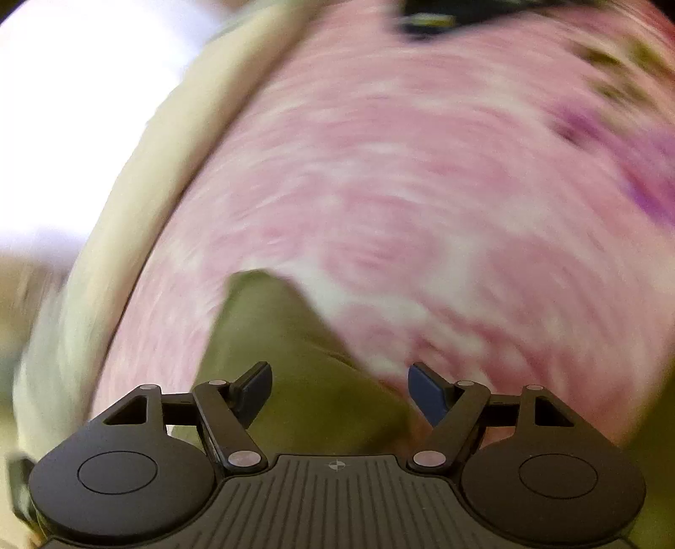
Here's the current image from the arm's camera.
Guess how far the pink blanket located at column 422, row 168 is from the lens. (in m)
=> 0.255 meters
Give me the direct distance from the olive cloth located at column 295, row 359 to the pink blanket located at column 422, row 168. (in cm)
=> 19.0 centimeters
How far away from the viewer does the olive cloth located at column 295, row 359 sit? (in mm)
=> 215 millimeters
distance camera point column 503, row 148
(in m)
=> 0.211 meters
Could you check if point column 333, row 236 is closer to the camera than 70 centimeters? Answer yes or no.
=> yes
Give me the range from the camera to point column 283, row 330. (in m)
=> 0.232 meters
